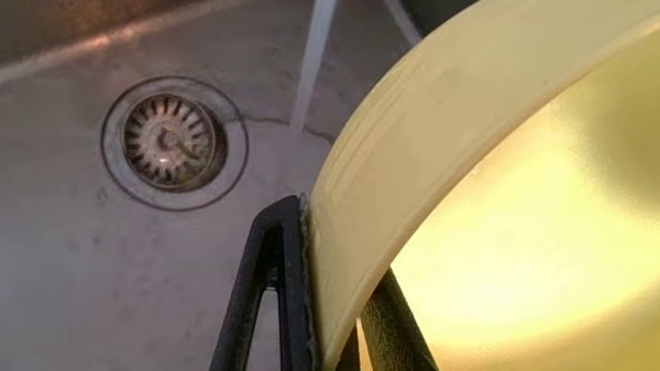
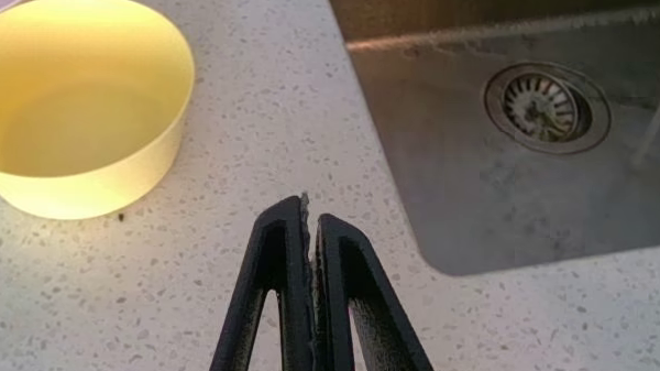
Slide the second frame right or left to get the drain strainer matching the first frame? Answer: left
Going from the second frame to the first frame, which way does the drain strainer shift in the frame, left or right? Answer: left
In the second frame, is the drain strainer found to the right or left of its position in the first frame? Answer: right
